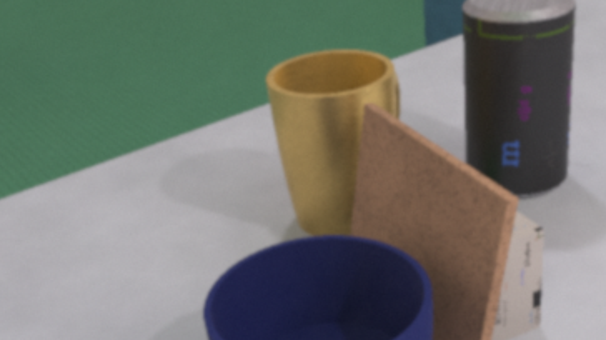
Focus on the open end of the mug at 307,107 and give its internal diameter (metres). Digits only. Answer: 0.067
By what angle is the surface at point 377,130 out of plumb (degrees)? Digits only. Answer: 11
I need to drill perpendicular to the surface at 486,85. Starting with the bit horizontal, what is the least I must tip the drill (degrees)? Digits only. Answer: 0
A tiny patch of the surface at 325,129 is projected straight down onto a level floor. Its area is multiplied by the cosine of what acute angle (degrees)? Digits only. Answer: 88
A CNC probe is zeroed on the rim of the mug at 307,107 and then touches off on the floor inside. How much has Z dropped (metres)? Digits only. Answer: 0.094
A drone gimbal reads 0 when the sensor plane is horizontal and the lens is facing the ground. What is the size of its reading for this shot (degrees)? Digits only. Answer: 63
